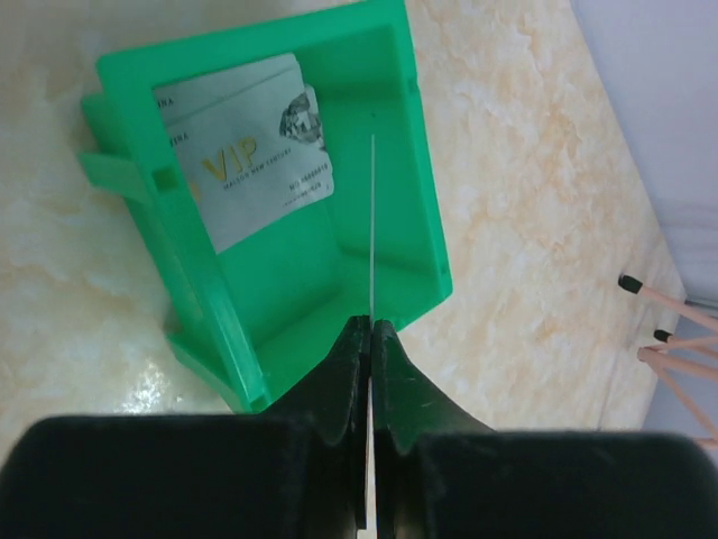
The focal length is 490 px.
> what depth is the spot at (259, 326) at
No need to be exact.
27 cm
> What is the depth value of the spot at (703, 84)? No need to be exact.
45 cm
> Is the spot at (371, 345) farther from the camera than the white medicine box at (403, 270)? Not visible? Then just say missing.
missing
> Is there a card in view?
yes
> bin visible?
yes
